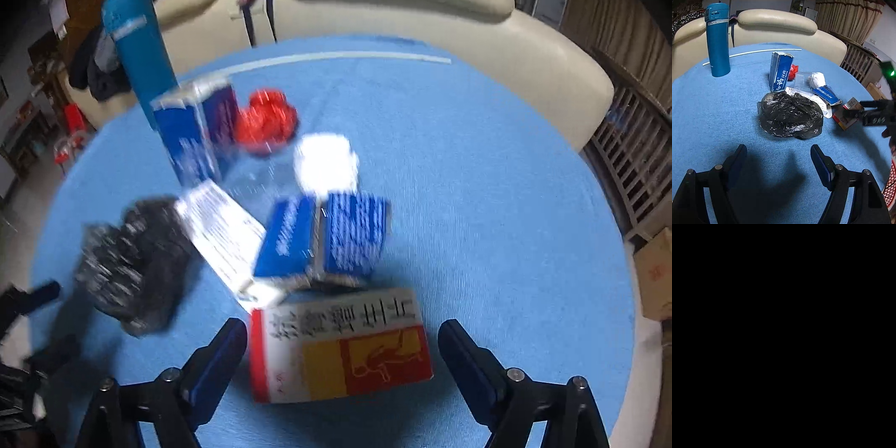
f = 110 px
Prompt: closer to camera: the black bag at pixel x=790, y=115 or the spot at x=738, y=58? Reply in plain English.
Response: Going with the black bag at pixel x=790, y=115.

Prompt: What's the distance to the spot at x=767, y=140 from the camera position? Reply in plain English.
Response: Around 16.9 cm.

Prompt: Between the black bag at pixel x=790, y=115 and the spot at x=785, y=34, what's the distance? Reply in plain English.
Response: Somewhere around 66.0 cm.

